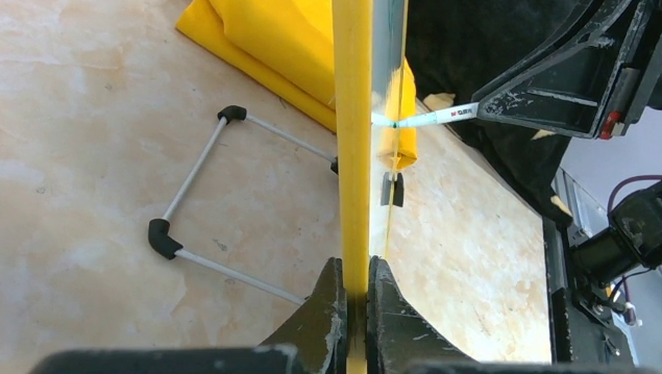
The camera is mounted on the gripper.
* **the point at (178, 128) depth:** 33 centimetres
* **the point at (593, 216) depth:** 79 centimetres
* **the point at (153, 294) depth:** 24 centimetres
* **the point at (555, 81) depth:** 29 centimetres
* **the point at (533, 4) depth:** 57 centimetres
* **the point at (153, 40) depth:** 38 centimetres
